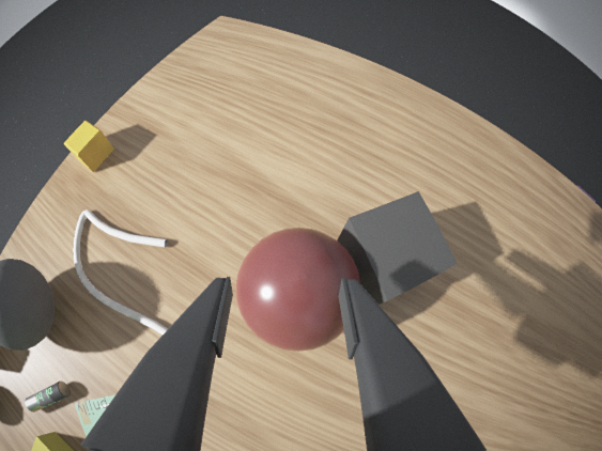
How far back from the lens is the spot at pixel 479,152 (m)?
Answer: approx. 0.269 m
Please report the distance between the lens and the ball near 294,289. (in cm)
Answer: approx. 13.7 cm
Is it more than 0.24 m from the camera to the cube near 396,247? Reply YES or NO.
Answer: NO
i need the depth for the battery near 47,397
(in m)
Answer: approx. 0.145 m
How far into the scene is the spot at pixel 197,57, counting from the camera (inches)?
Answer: approx. 11.8 in
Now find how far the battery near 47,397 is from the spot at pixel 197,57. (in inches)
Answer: approx. 14.9 in
